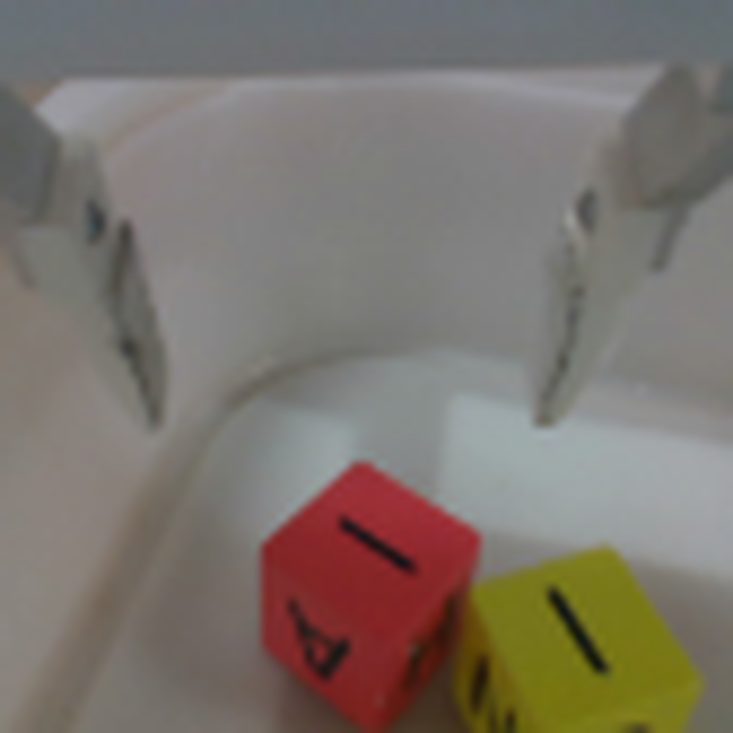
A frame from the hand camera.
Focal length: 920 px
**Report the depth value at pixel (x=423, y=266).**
About 282mm from the camera.

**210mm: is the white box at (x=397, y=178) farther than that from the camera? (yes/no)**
yes

